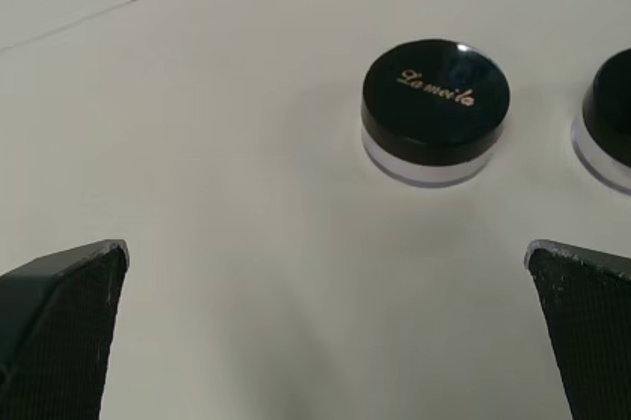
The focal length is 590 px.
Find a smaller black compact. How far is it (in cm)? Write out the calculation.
Location: (435, 95)
Edge pixels: (435, 39), (435, 185)
Span in the image = 185 − 39 = 146 px
Real span ≈ 5.9 cm
Depth = focal length × real span / span in the image = 590 × 5.9 / 146 = 23.8 cm
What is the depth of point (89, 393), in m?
0.08
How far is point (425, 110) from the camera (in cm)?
22.0
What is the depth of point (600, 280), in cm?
8.1
